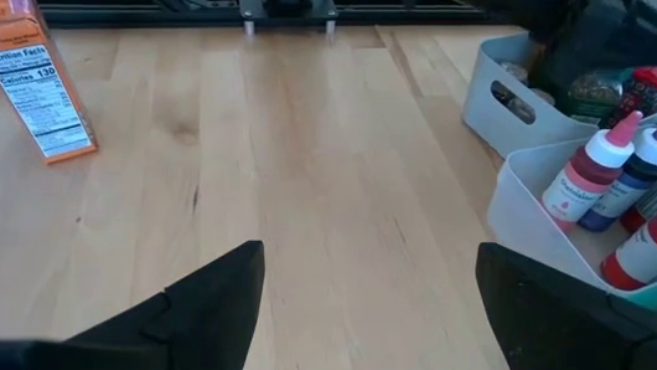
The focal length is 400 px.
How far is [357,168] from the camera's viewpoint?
1.252 ft

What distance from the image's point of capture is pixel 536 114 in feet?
1.145

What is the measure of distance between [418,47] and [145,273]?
431 millimetres

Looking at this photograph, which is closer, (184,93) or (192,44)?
(184,93)

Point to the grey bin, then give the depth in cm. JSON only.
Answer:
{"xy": [524, 101], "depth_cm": 35.7}

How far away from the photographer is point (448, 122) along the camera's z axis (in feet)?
1.442

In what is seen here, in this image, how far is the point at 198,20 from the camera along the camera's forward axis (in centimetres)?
51.6

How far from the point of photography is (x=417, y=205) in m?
0.358

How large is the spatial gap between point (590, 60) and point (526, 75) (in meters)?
0.149

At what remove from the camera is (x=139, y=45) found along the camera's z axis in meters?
0.485

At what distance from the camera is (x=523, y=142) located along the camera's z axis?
37.3cm

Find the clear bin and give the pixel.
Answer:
[536,212]

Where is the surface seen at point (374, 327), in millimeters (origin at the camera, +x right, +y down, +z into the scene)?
(33, 100, 281)

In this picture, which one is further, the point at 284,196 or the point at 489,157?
the point at 489,157

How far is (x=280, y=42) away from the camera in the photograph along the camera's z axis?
51.6cm

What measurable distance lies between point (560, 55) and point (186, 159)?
12.26 inches

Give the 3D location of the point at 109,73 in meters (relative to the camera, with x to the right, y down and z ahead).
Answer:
(-0.239, -0.121, 0.444)

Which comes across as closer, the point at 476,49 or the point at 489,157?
the point at 489,157

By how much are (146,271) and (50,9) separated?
39.1cm
